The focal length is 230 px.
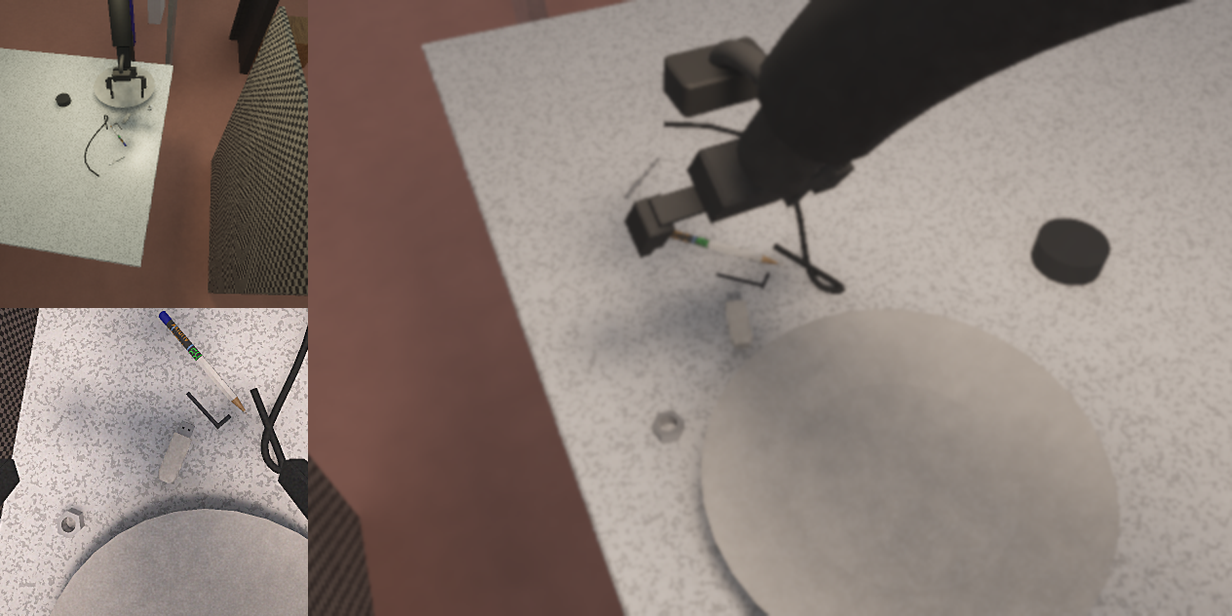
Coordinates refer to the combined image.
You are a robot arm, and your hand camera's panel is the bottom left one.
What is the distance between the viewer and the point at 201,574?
204 mm

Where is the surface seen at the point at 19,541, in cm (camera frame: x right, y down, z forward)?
(-11.9, 6.6, 21.5)

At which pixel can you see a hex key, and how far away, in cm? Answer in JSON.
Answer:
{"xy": [206, 413], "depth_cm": 19.4}

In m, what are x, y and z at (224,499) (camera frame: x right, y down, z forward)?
(0.060, 0.028, 0.203)

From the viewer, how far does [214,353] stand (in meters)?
0.19

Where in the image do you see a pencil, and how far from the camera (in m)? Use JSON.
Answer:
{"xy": [201, 361], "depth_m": 0.187}

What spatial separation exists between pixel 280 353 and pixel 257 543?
161 mm

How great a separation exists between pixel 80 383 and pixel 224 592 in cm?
21.4

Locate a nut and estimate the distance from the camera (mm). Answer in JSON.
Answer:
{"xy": [66, 527], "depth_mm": 207}

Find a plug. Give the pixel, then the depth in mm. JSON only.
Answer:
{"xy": [175, 453], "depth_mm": 192}

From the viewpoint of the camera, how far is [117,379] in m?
0.20

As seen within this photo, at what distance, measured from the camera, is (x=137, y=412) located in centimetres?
20.1

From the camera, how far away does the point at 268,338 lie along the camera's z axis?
189mm

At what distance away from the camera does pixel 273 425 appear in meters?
0.19

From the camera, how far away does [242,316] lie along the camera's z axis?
18.8cm

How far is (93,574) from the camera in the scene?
193 millimetres

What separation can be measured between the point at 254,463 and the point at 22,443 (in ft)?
0.69
